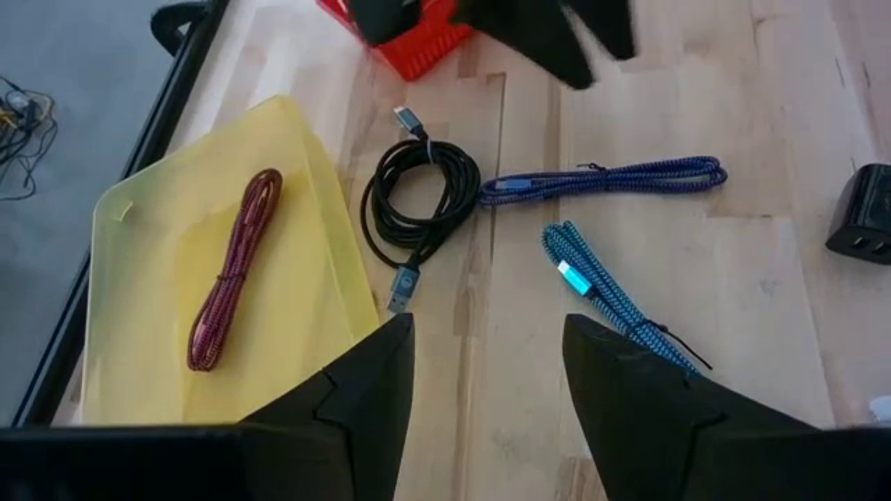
When the black plug cube seen at (858, 241) is the comparison point, does the yellow bin seen at (164, 215) sit farther from the camera or closer to it?

farther

To bring the yellow bin seen at (164, 215) to the black plug cube seen at (858, 241), is the motion to the right or to the left in the image?

right

